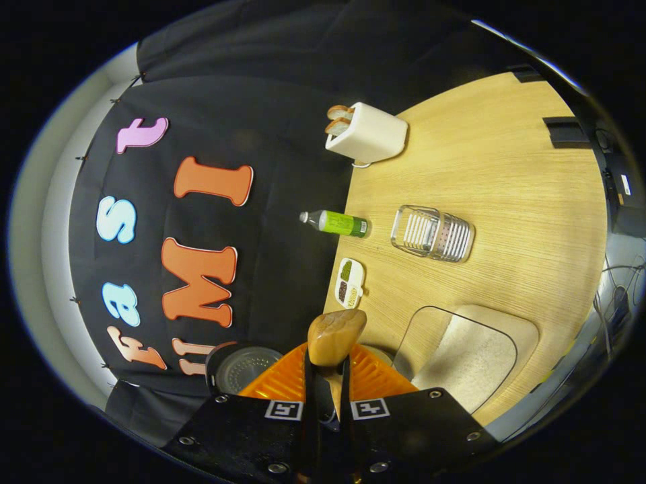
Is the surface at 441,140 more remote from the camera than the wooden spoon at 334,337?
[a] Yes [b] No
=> [a]
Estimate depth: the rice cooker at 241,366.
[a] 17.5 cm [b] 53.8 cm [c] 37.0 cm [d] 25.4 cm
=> [c]
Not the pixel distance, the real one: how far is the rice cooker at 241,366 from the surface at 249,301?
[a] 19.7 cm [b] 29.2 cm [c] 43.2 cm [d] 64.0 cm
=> [c]
